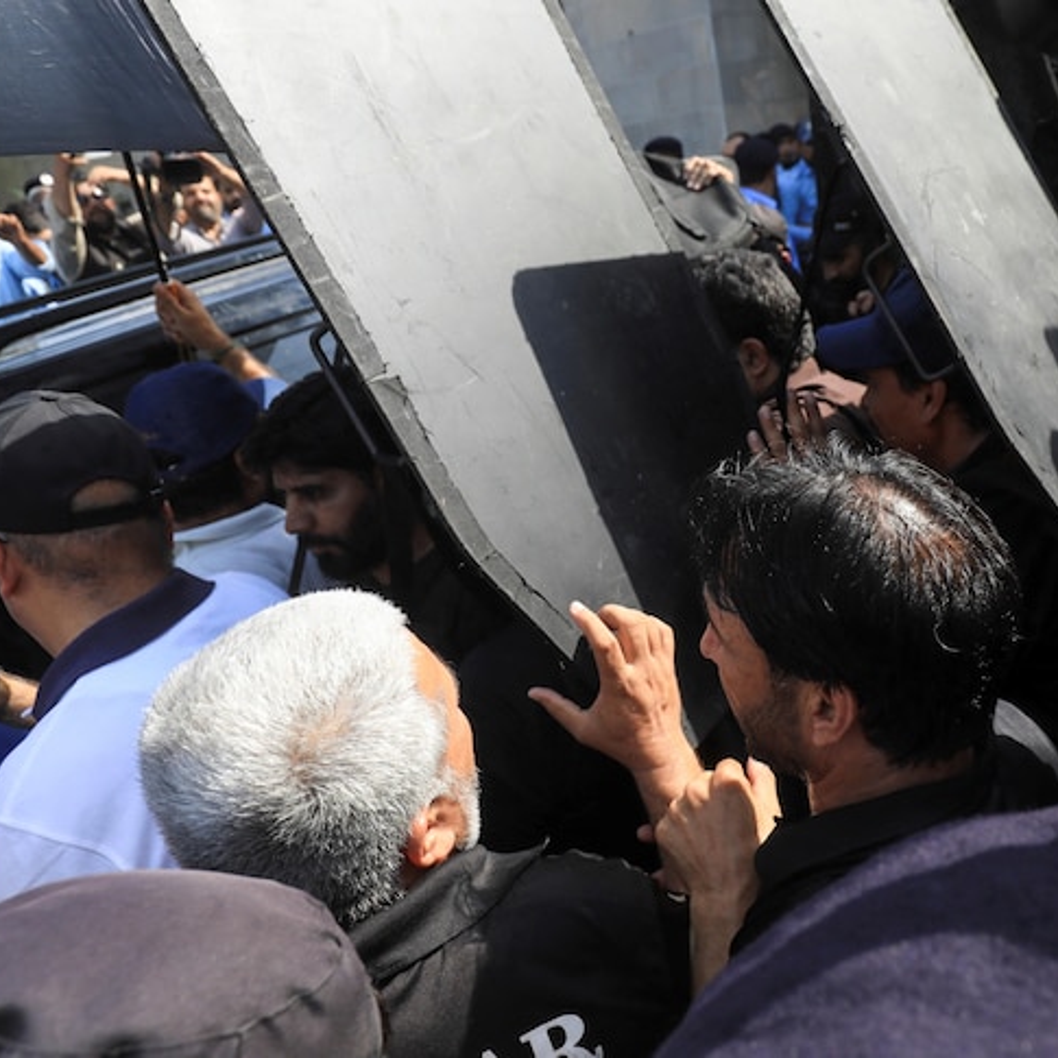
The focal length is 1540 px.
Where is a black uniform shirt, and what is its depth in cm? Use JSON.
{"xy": [884, 825], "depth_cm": 108.4}
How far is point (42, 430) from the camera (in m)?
1.535
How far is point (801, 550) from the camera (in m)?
1.112
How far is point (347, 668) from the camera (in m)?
1.088
